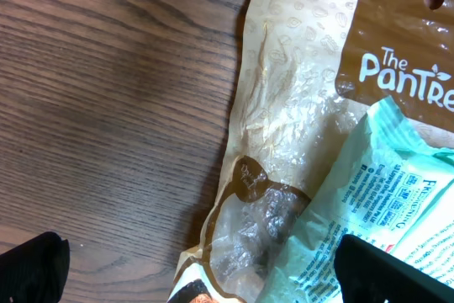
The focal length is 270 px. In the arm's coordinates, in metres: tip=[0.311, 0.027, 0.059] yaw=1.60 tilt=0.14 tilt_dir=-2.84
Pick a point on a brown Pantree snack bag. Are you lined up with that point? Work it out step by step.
Brown Pantree snack bag: pixel (338, 54)
Spot straight below the gripper: (197, 173)
Error right in the image ≈ 0.059 m
Error up in the image ≈ 0.065 m
Image right, in the arm's axes = (cos(yaw), sin(yaw)) = (cos(1.60), sin(1.60)) = (-0.029, 1.000)
Image up, in the arm's axes = (-sin(yaw), cos(yaw)) = (-1.000, -0.029)
Move = error right · image right + error up · image up = 0.059 · (-0.029, 1.000) + 0.065 · (-1.000, -0.029) = (-0.067, 0.057) m
Goal = tip + move = (0.311, 0.027) + (-0.067, 0.057) = (0.244, 0.084) m
Length of the move = √((-0.067)² + 0.057²) = 0.088 m
Lined up (within 0.02 m)? 0.088 ≥ 0.02, so no
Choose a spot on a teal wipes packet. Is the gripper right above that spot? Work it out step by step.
Teal wipes packet: pixel (387, 199)
Spot straight below the gripper: (197, 173)
Error right in the image ≈ 0.068 m
Error up in the image ≈ 0.017 m (measured parallel to the ground, though from here the point appears below the landing spot)
Image right, in the arm's axes = (cos(yaw), sin(yaw)) = (cos(1.60), sin(1.60)) = (-0.029, 1.000)
Image up, in the arm's axes = (-sin(yaw), cos(yaw)) = (-1.000, -0.029)
Move = error right · image right + error up · image up = 0.068 · (-0.029, 1.000) + 0.017 · (-1.000, -0.029) = (-0.019, 0.068) m
Goal = tip + move = (0.311, 0.027) + (-0.019, 0.068) = (0.292, 0.095) m
Length of the move = √((-0.019)² + 0.068²) = 0.071 m
Lined up (within 0.02 m)? 0.071 ≥ 0.02, so no
